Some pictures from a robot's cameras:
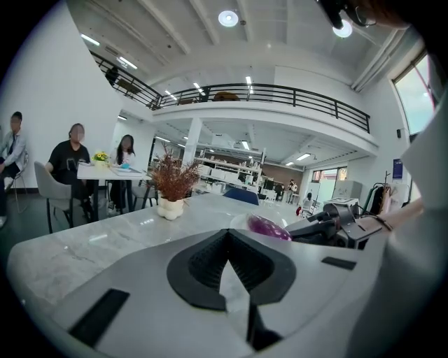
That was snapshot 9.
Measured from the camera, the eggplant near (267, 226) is 0.18 m away.
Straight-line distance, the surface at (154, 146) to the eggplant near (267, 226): 7.58 m.
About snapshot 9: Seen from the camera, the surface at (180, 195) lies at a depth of 0.39 m.
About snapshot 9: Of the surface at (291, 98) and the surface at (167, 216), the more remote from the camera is the surface at (291, 98).
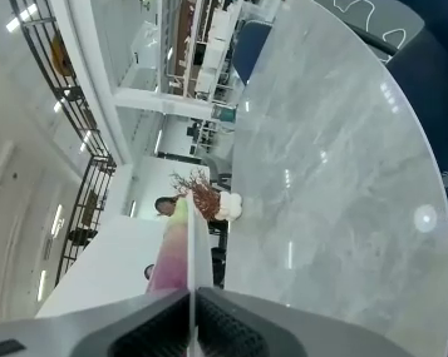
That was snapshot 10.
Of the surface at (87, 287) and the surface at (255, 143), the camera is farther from the surface at (87, 287).
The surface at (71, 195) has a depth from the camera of 6.51 m.
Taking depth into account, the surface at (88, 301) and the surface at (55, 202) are 5.97 m apart.
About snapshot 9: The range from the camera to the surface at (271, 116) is 2.24 m.
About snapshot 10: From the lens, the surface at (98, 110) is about 2.94 m away.
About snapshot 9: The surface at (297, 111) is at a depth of 1.99 m.
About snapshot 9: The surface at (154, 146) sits 5.83 m from the camera.
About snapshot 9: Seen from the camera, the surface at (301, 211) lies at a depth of 4.12 m.
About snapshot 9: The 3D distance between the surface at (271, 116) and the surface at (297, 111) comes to 0.65 m.
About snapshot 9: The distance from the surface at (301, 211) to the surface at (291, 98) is 4.42 m.
